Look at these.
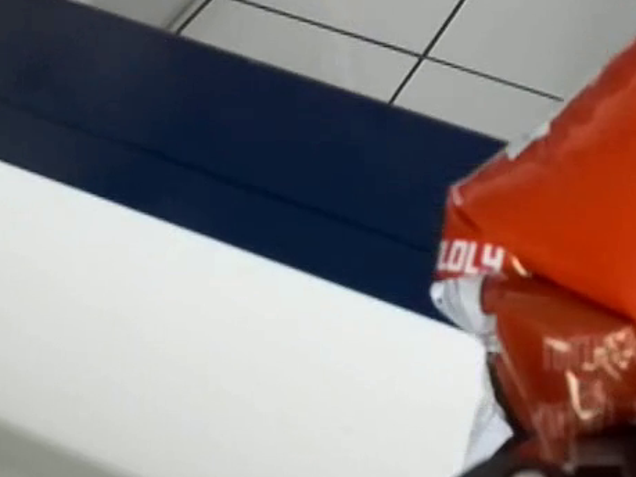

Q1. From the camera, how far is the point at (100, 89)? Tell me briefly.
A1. 353 millimetres from the camera.

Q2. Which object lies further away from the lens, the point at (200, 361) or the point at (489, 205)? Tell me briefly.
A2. The point at (200, 361), I'd say.

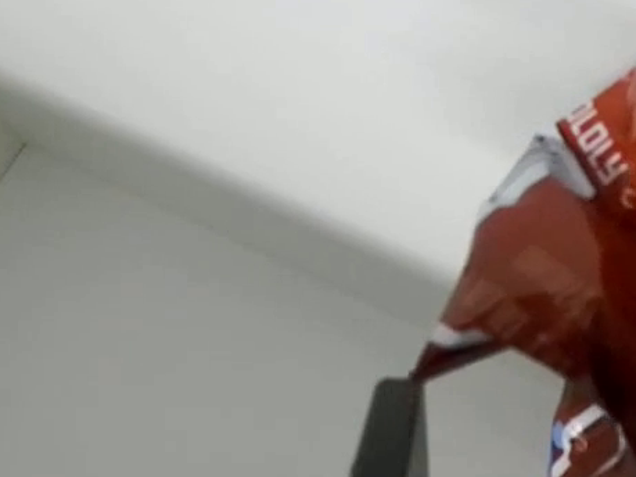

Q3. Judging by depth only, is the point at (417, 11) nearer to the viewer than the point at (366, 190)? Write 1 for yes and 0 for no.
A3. 1

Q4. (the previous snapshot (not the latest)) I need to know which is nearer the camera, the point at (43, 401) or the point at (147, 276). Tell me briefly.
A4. Should be the point at (147, 276).

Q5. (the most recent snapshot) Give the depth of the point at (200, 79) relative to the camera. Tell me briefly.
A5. Around 312 millimetres.

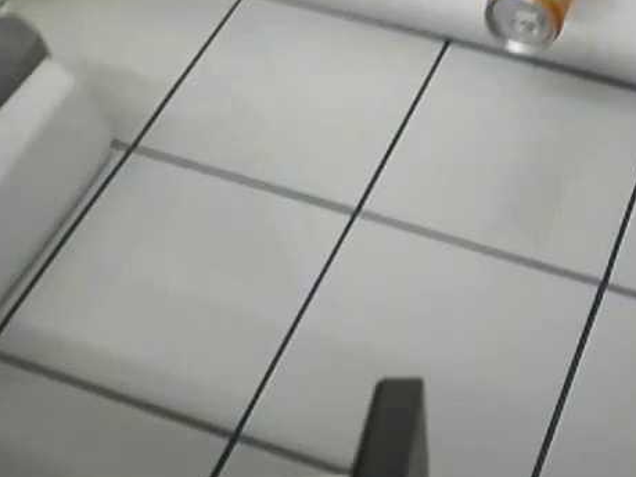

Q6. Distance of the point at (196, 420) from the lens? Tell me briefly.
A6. 690 millimetres, roughly.

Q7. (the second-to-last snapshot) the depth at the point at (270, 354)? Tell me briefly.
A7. About 435 millimetres from the camera.

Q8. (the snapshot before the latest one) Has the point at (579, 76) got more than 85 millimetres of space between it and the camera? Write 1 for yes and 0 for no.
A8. 1

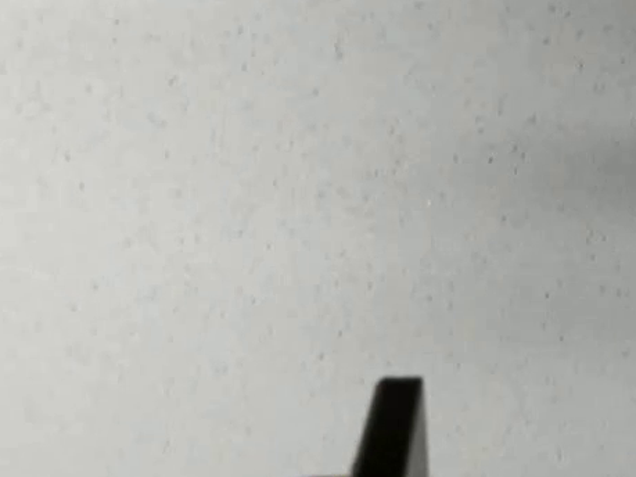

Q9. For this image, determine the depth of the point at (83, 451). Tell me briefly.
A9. The point at (83, 451) sits about 651 millimetres away.

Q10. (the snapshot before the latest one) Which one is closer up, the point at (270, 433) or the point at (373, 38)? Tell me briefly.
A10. The point at (270, 433) is closer.

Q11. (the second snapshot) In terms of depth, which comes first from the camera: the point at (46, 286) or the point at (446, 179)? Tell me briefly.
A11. The point at (446, 179) is closer.

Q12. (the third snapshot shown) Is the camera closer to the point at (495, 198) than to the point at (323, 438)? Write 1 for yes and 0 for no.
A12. 0

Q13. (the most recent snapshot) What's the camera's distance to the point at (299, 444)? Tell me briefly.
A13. It's about 613 millimetres away.

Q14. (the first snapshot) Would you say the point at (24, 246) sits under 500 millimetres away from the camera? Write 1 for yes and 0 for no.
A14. 1

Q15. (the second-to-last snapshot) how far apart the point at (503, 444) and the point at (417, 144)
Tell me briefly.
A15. 275 millimetres or so.

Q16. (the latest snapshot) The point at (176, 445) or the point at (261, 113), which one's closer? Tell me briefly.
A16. The point at (261, 113) sits closer.

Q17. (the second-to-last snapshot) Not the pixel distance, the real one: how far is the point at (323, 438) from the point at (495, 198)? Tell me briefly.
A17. I get 236 millimetres.

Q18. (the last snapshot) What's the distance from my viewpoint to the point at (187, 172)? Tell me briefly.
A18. Around 551 millimetres.

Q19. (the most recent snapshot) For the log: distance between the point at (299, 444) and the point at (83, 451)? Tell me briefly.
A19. About 136 millimetres.

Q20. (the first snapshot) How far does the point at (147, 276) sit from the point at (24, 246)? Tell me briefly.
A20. Looks like 56 millimetres.

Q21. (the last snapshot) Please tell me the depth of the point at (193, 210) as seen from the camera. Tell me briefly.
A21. About 559 millimetres from the camera.

